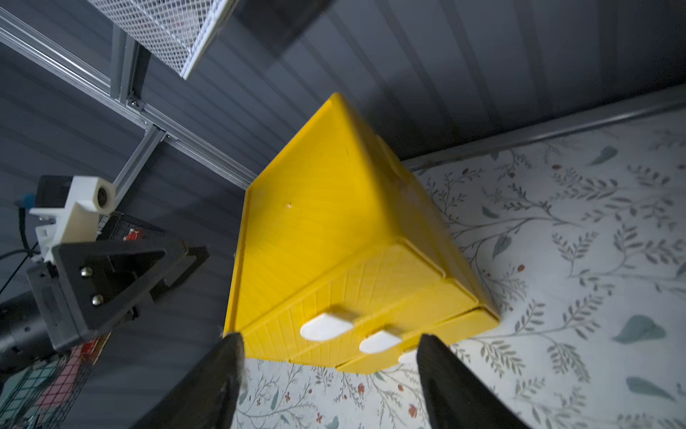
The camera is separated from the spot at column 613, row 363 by 20 centimeters.
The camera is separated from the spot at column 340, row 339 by 23 centimeters.
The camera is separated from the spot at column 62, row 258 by 17 centimeters.
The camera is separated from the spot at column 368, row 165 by 19 centimeters.
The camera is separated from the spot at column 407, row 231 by 16 centimeters.
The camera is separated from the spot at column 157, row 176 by 62 centimeters.
